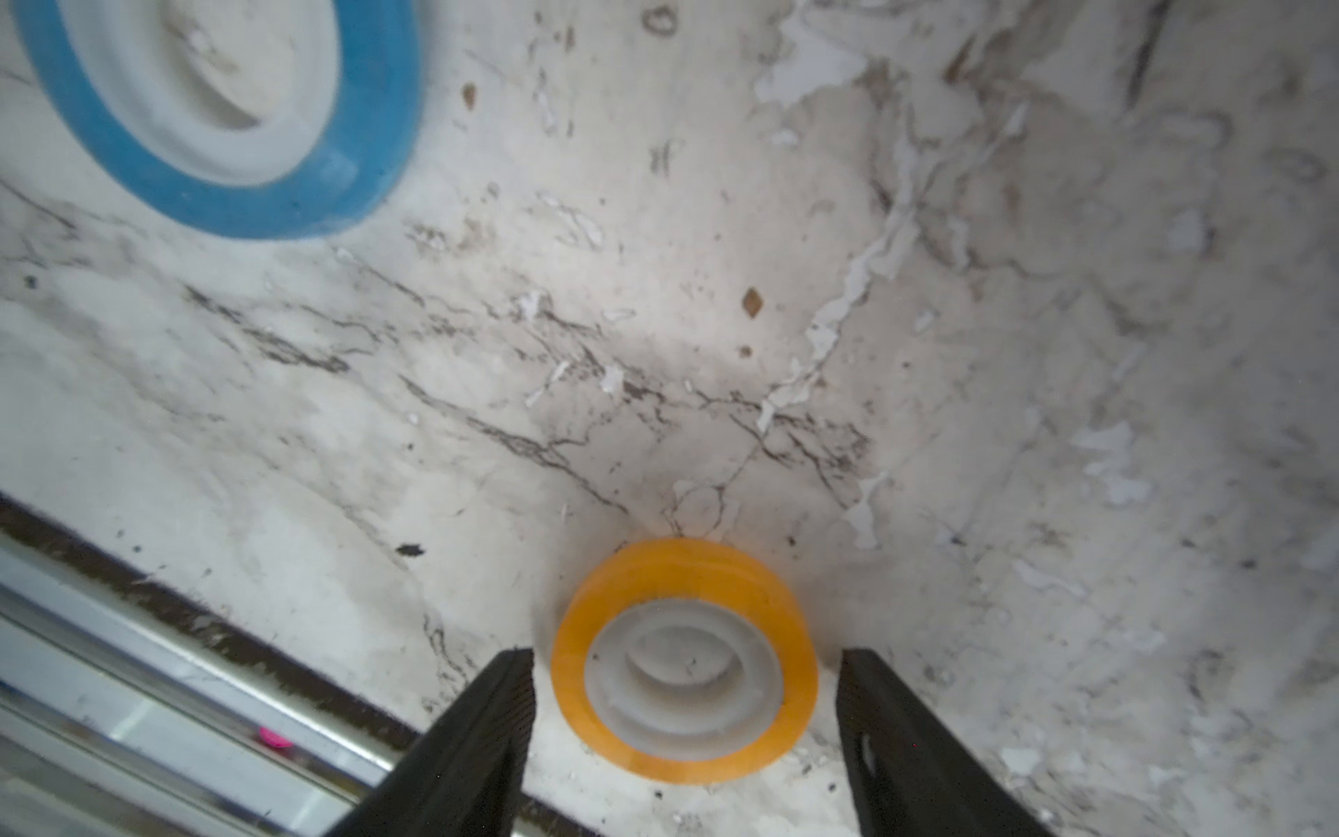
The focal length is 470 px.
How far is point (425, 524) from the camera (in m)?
0.10
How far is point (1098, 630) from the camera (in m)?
0.09
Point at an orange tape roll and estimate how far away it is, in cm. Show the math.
Pixel: (685, 664)
Opposite edges: (553, 661), (816, 661)
Apparent size = 816 - 553 = 263 px
True size ≈ 5.2 cm
Depth = focal length · true size / apparent size = 470 · 5.2 / 263 = 9.3 cm
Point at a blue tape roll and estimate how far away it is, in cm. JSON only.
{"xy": [351, 167], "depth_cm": 6.9}
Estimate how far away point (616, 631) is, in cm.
9.3
